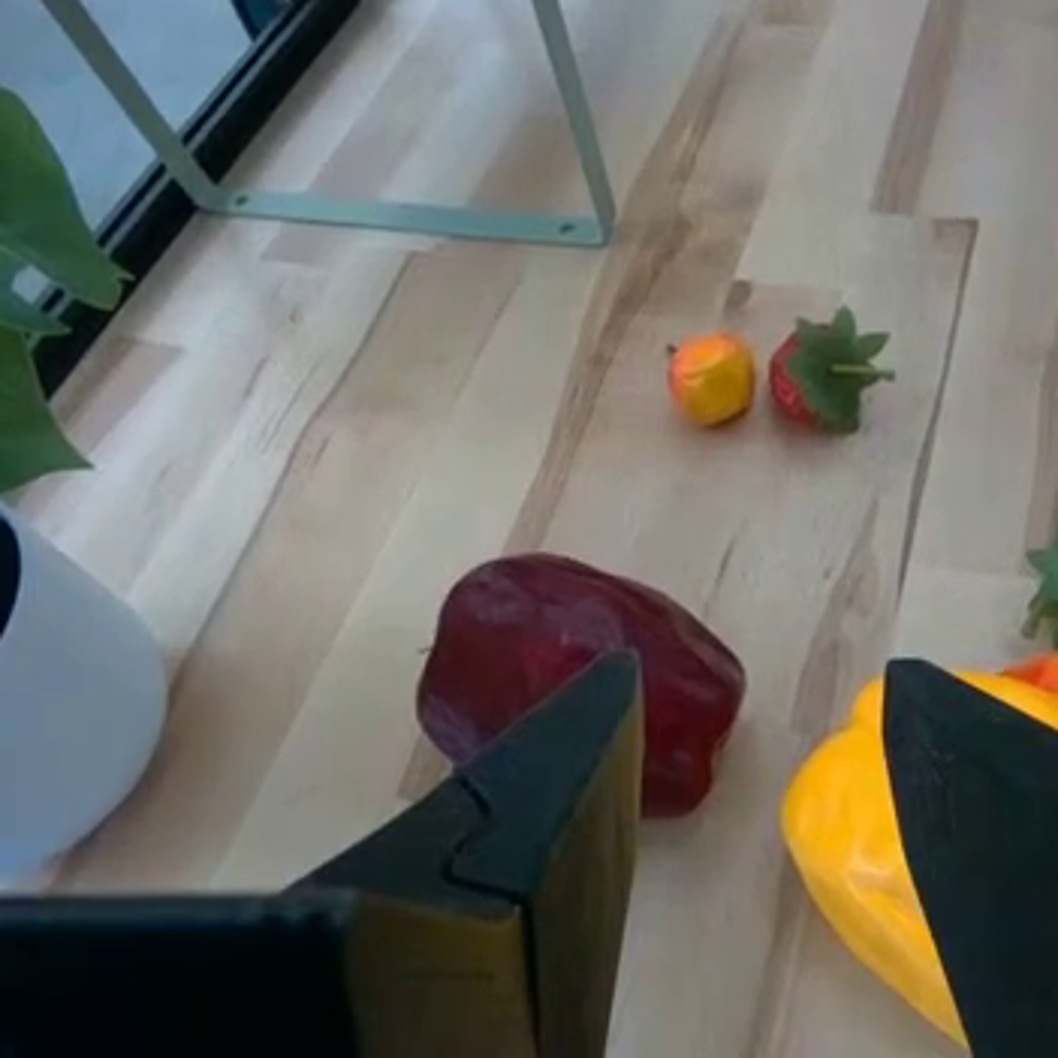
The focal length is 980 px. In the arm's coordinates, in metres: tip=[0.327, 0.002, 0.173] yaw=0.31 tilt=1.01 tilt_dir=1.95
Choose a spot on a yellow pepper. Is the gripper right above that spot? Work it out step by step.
Yellow pepper: at (836, 815)
Spot straight below the gripper: (796, 1006)
Gap right in the image ≈ 0.011 m
Gap up in the image ≈ 0.026 m
Image right, in the arm's axes = (cos(yaw), sin(yaw)) = (cos(0.31), sin(0.31)) = (0.952, 0.305)
Image up, in the arm's axes = (-sin(yaw), cos(yaw)) = (-0.305, 0.952)
Move = gap right × image right + gap up × image up = 0.011 × (0.952, 0.305) + 0.026 × (-0.305, 0.952) = (0.003, 0.028) m
Target = tip + move = (0.327, 0.002) + (0.003, 0.028) = (0.330, 0.030) m
Distance to move = √(0.003² + 0.028²) = 0.028 m
Lined up (within 0.02 m)? 0.028 ≥ 0.02, so no
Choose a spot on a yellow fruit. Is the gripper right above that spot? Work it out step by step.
Yellow fruit: at (709, 378)
Spot straight below the gripper: (796, 1006)
Gap right in the image ≈ -0.014 m
Gap up in the image ≈ 0.186 m
Image right, in the arm's axes = (cos(yaw), sin(yaw)) = (cos(0.31), sin(0.31)) = (0.952, 0.305)
Image up, in the arm's axes = (-sin(yaw), cos(yaw)) = (-0.305, 0.952)
Move = gap right × image right + gap up × image up = -0.014 × (0.952, 0.305) + 0.186 × (-0.305, 0.952) = (-0.070, 0.173) m
Target = tip + move = (0.327, 0.002) + (-0.070, 0.173) = (0.257, 0.175) m
Distance to move = √((-0.070)² + 0.173²) = 0.187 m
Lined up (within 0.02 m)? 0.187 ≥ 0.02, so no
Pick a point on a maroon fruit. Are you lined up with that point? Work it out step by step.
Maroon fruit: at (535, 616)
Spot straight below the gripper: (796, 1006)
Gap right in the image ≈ -0.058 m
Gap up in the image ≈ 0.079 m
Image right, in the arm's axes = (cos(yaw), sin(yaw)) = (cos(0.31), sin(0.31)) = (0.952, 0.305)
Image up, in the arm's axes = (-sin(yaw), cos(yaw)) = (-0.305, 0.952)
Move = gap right × image right + gap up × image up = -0.058 × (0.952, 0.305) + 0.079 × (-0.305, 0.952) = (-0.079, 0.058) m
Target = tip + move = (0.327, 0.002) + (-0.079, 0.058) = (0.248, 0.060) m
Distance to move = √((-0.079)² + 0.058²) = 0.098 m
Lined up (within 0.02 m)? 0.098 ≥ 0.02, so no
